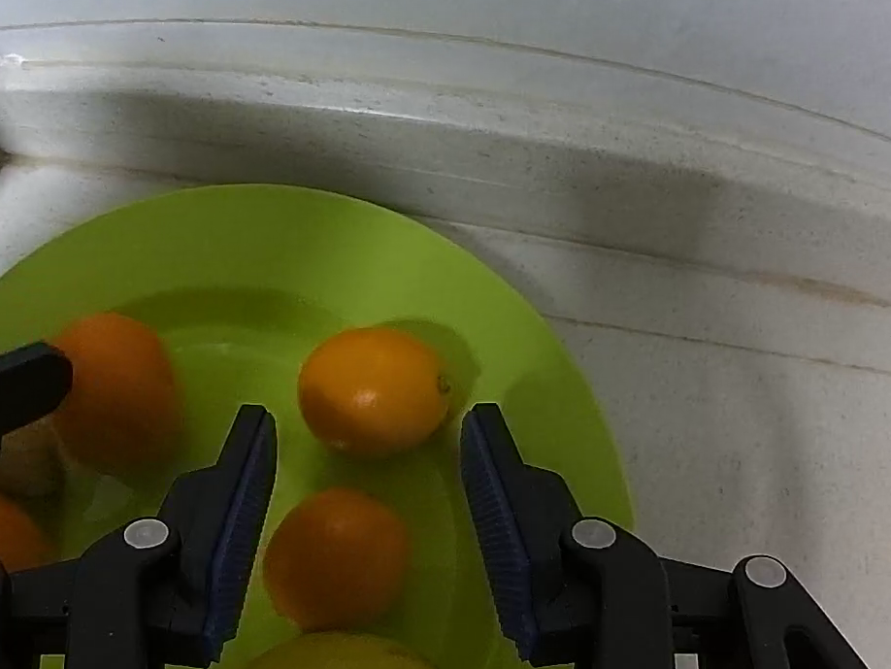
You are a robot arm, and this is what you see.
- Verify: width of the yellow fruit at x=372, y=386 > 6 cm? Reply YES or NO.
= NO
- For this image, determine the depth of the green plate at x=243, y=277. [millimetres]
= 178
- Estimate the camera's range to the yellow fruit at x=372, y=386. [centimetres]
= 13.2
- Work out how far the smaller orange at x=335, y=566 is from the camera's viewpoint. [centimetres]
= 11.4
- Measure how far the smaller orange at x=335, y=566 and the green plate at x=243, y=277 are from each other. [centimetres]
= 9.2
